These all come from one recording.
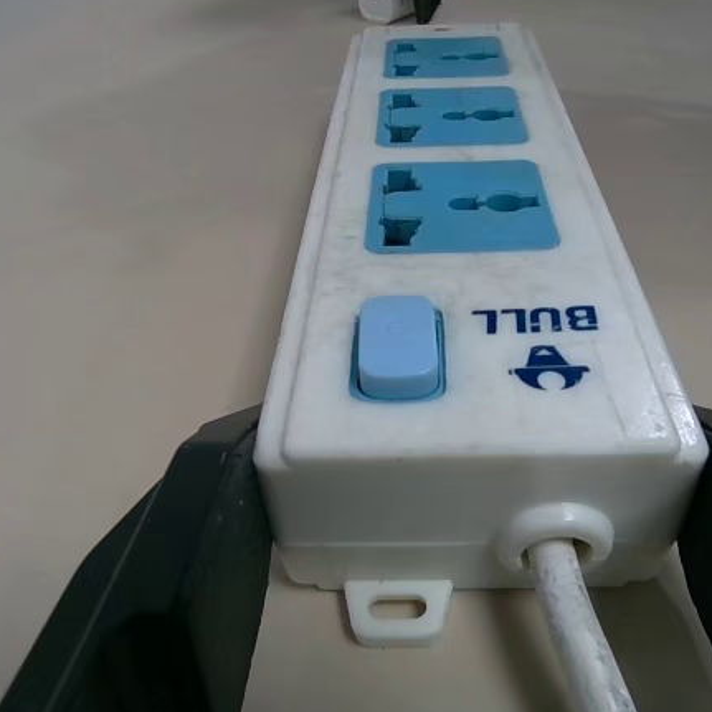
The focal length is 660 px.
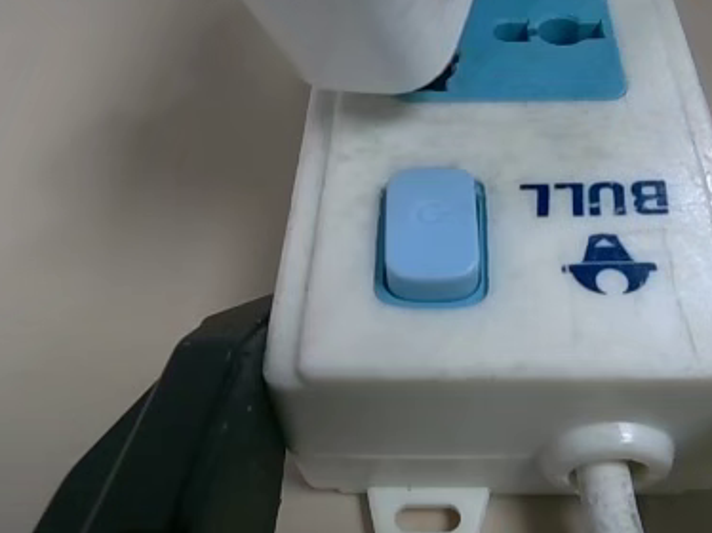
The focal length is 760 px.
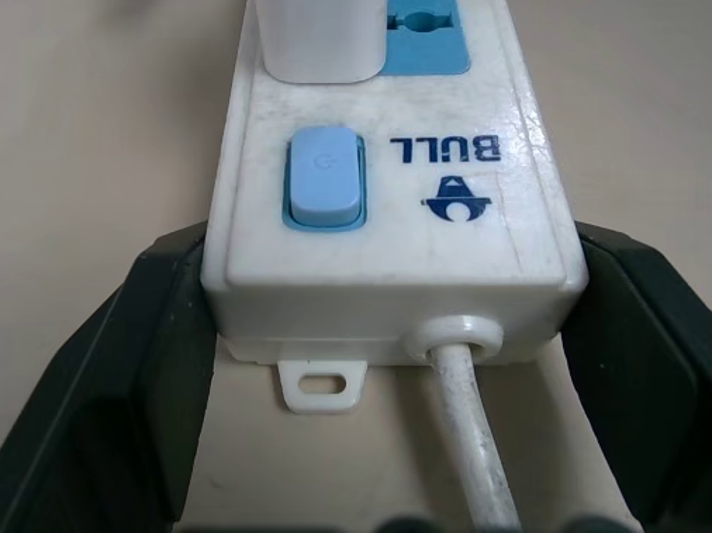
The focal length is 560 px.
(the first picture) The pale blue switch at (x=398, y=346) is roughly 0.012 metres across.
